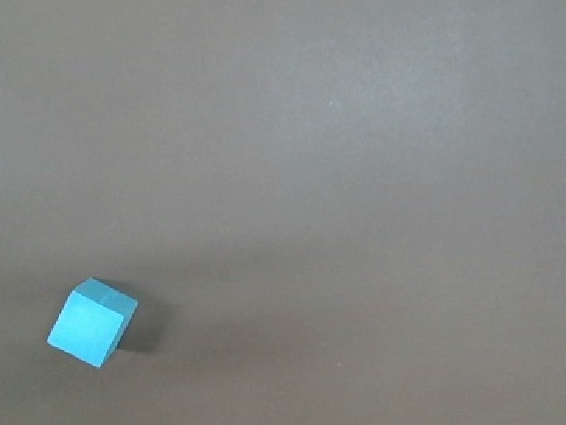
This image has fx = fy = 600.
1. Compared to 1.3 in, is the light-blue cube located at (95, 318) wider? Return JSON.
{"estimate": true}
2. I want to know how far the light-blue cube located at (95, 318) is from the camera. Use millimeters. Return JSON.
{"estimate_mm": 595}
